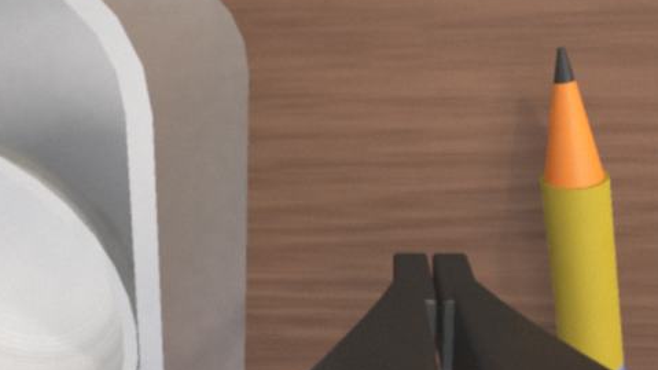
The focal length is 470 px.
<question>Is the pointing axis of your fingers within 40 mm of the tray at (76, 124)? Return a boolean.</question>
<answer>False</answer>
<question>Should the TCP slide left or right to align with the marker?</question>
<answer>right</answer>
<question>Along the gripper's forward direction, how far do the fingertips have left to the tray (millimeters)? Leave out the unit.</question>
<answer>11</answer>
<question>Does reaching the surface at (298, 88) mean moving the hand left or right?</question>
<answer>left</answer>
<question>In gripper-forward terms, how far away is the surface at (298, 88) from the tips (millimeters)? Leave out the unit.</question>
<answer>12</answer>
<question>How much up or down, in end-effector terms, separates the jaws' aim from the marker (millimeters)?</question>
<answer>up: 15</answer>
